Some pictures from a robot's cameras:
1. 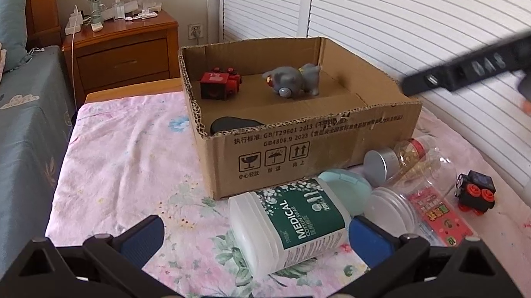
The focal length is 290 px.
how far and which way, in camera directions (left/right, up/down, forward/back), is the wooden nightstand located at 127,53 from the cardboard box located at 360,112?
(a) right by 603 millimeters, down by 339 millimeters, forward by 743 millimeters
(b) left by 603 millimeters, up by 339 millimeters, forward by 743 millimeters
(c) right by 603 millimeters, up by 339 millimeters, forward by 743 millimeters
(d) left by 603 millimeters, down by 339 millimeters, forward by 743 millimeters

b

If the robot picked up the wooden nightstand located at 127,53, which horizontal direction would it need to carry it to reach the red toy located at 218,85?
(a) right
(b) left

a

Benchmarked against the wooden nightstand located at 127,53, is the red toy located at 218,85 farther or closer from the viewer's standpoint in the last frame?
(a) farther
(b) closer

b

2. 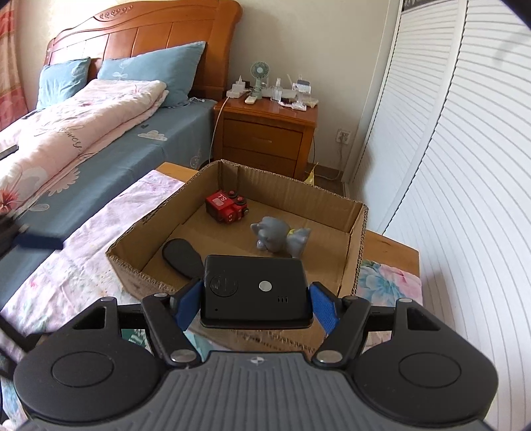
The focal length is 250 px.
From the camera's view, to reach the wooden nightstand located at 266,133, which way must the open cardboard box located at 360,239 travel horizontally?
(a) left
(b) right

a

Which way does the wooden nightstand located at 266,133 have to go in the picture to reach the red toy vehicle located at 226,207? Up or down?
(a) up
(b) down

b

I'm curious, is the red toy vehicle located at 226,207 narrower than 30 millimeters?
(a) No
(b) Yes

a

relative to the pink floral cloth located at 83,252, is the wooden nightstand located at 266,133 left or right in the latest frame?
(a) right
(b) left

a

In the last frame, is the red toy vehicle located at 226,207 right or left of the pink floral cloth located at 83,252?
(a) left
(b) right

b

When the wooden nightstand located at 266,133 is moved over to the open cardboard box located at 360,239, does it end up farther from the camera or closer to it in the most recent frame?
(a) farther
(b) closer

b

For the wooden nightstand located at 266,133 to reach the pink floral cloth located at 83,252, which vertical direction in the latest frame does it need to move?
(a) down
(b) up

a

